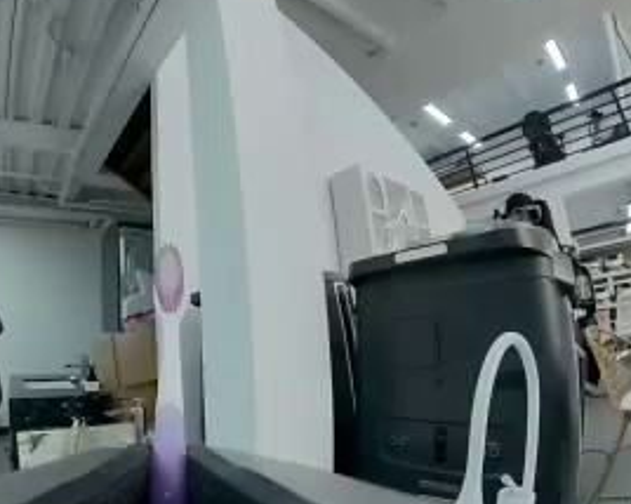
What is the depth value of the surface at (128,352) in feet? 5 feet
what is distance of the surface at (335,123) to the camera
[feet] 9 feet
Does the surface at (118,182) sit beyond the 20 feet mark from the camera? No
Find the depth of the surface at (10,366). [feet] 9 feet
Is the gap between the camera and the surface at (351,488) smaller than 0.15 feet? No
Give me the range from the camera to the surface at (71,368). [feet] 6 feet
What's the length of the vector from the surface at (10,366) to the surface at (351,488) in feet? 14 feet
